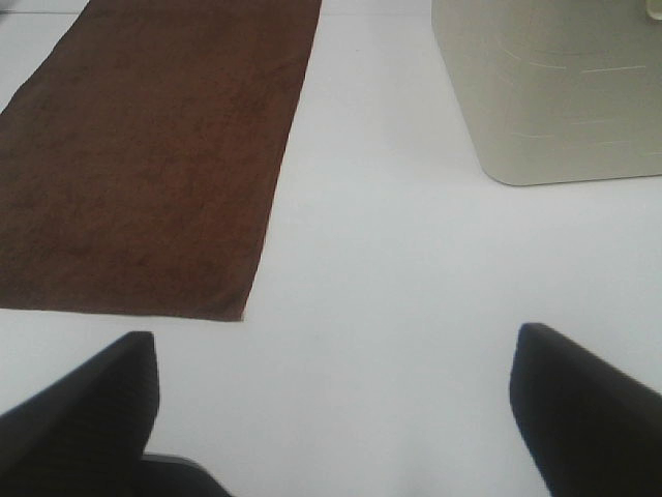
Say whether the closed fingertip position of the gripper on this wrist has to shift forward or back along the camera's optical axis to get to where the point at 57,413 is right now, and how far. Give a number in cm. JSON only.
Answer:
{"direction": "back", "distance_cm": 3.8}

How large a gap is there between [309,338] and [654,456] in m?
0.327

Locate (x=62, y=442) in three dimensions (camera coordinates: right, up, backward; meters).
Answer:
(-0.041, -0.033, -0.080)

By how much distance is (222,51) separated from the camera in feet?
2.089

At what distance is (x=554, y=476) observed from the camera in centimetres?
10.3

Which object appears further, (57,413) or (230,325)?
(230,325)

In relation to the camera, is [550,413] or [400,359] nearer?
[550,413]

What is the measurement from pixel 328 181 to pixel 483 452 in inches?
10.49

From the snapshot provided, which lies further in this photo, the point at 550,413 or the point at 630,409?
the point at 550,413

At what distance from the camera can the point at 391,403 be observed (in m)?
0.356

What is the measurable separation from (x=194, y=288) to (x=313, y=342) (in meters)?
0.109

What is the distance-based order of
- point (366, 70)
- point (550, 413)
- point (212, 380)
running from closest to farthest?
1. point (550, 413)
2. point (212, 380)
3. point (366, 70)

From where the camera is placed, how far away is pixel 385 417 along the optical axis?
0.350 metres

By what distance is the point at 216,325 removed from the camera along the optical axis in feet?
1.311

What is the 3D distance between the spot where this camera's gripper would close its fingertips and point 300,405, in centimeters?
25.5

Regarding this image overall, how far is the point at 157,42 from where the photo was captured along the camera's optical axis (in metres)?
0.652

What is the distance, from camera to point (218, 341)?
391 millimetres

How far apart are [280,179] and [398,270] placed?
0.495 feet

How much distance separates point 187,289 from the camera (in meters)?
0.419

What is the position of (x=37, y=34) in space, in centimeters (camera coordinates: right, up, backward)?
(-37.7, 25.2, -67.2)

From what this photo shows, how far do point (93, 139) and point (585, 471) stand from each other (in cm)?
55.0

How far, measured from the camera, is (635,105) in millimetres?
407

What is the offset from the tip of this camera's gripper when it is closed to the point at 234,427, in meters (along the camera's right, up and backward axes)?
(-0.066, -0.101, -0.231)

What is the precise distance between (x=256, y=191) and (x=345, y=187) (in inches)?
3.34

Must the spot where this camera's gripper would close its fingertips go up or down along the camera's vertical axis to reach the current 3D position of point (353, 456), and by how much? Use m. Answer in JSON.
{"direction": "down", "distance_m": 0.114}

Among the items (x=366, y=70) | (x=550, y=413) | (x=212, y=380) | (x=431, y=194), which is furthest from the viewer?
(x=366, y=70)

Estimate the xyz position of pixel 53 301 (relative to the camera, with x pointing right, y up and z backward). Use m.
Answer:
(-0.221, -0.057, -0.416)
